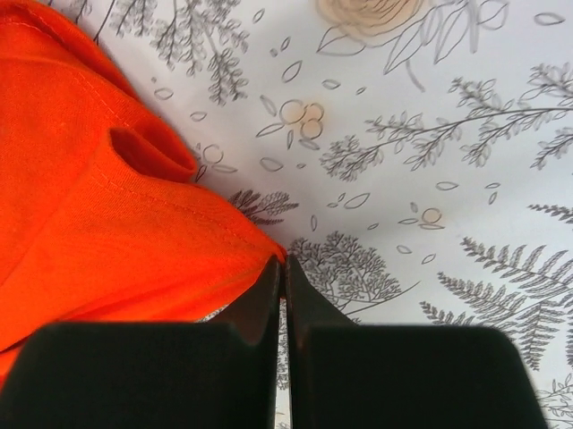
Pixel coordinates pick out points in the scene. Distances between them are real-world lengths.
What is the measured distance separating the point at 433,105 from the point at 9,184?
181 millimetres

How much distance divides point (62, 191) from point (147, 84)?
0.063 metres

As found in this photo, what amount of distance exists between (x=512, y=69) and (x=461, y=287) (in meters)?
0.094

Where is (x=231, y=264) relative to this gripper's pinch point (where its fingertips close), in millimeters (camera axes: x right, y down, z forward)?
(-23, 1, 6)

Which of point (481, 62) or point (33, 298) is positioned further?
point (33, 298)

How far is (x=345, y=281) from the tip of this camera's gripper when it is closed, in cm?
3.5

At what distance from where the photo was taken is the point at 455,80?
0.123 m

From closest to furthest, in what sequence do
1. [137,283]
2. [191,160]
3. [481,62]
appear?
[481,62]
[191,160]
[137,283]

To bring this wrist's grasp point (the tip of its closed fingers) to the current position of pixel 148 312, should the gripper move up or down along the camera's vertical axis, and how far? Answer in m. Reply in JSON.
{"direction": "down", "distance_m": 0.027}

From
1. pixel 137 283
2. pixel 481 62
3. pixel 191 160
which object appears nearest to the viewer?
pixel 481 62

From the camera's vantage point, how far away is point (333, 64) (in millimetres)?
125

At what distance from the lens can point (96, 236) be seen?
0.154m

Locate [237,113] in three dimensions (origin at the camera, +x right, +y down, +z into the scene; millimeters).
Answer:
(-19, -40, 135)

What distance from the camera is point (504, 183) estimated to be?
0.454 ft

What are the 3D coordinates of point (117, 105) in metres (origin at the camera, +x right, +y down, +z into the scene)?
(-0.064, -0.043, 0.133)

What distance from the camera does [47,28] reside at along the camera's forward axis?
4.92 inches

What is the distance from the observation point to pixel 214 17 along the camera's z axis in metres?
0.121

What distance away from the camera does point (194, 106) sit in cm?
13.5

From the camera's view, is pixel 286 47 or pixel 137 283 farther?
pixel 137 283

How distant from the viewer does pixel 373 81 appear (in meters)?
0.126

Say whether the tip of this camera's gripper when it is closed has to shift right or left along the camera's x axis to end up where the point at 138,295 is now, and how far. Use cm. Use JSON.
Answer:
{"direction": "left", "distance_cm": 7.0}

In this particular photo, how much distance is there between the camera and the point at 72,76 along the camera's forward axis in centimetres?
13.0

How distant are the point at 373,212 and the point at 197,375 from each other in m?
0.127

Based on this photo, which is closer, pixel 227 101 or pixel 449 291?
pixel 227 101

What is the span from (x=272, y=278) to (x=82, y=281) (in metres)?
0.106

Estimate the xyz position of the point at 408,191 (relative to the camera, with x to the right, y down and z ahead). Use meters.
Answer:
(0.050, -0.011, 0.143)
